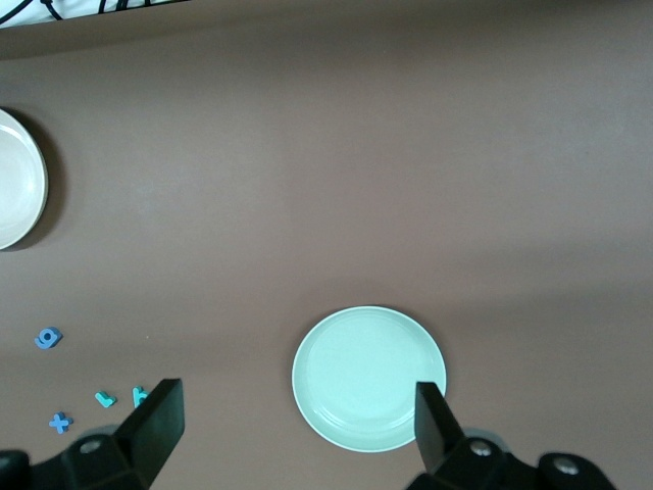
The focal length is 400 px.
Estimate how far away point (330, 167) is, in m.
0.505
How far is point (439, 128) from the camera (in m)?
0.489
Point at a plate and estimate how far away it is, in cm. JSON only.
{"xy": [359, 364], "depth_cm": 52.7}
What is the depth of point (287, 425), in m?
0.549
